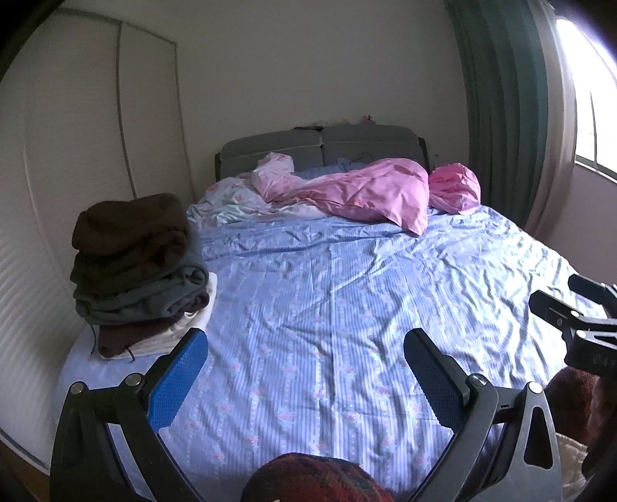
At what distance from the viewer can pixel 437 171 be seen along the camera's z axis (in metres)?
0.97

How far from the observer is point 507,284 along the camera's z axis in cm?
47.6

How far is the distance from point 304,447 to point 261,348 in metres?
0.21

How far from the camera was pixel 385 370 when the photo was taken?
1.199 feet

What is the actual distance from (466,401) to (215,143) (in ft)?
8.19

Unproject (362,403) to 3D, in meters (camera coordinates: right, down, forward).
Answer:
(0.088, 0.220, 0.318)

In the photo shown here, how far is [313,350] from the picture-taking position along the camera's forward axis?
1.384 feet

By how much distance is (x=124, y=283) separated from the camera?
1.175 feet

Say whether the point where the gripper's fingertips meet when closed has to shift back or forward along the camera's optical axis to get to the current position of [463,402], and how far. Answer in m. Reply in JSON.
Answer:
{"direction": "back", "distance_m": 0.075}

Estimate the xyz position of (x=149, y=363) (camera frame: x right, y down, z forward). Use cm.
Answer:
(-34.3, 22.0, 40.2)

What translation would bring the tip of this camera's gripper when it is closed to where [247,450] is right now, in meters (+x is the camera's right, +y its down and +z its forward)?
(-0.089, 0.248, 0.138)

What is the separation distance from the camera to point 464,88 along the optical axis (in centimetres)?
152.9

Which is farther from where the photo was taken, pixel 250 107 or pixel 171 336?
pixel 250 107

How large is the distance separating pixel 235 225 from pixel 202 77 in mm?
1980

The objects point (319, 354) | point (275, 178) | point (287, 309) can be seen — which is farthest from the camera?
point (275, 178)

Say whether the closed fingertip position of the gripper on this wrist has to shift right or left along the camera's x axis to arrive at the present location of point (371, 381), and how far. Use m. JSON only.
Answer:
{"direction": "right", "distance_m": 0.109}

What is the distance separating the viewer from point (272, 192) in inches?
44.12

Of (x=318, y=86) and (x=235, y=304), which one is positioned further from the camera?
(x=318, y=86)

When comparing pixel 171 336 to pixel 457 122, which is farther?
pixel 457 122

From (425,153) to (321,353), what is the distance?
82.14 inches

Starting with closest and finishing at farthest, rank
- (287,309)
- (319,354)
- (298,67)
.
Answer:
(319,354), (287,309), (298,67)

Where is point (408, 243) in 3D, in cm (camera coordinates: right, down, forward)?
(32.1, -6.1, 69.8)

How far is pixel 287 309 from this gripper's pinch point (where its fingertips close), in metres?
0.40

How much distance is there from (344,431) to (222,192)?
48.94 inches

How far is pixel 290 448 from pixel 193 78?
277.4 centimetres

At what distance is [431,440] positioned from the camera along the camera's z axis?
247 millimetres

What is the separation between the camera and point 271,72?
5.512ft
